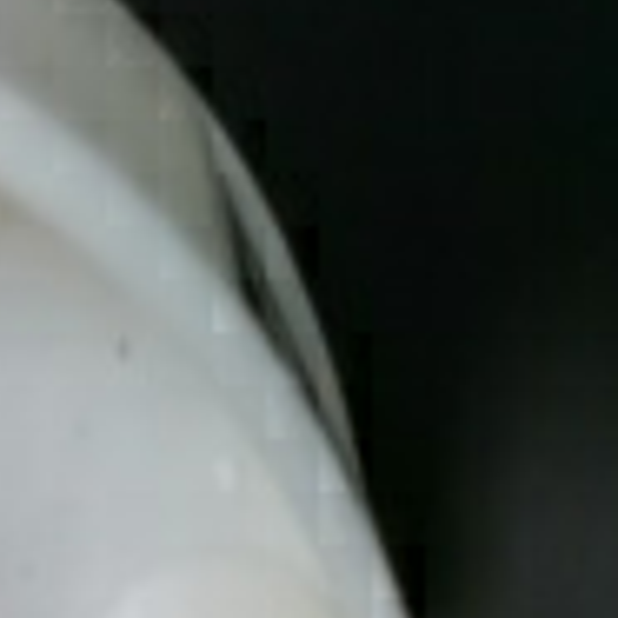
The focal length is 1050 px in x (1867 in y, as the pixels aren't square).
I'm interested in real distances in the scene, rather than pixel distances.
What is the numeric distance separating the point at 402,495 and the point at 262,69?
27 millimetres

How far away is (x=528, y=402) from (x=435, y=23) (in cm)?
2.3

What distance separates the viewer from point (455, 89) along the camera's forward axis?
94 mm

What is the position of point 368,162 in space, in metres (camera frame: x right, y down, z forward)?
(0.005, -0.007, 0.094)

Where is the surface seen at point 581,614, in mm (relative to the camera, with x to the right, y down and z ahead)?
(26, 17, 106)

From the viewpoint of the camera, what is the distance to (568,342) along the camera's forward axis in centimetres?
10.1

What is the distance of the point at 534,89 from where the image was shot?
0.095 meters

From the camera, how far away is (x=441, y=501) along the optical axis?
4.01 inches

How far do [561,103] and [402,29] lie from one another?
1.5 centimetres

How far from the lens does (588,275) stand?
0.100 meters

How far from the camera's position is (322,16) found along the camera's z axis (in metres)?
0.091

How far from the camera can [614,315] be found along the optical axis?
101 millimetres

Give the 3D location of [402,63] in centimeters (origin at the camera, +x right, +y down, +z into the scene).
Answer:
(0.8, -1.2, 9.3)

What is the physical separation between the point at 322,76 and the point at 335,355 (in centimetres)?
1.5

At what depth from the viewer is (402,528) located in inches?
4.00

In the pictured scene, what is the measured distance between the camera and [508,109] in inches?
3.75
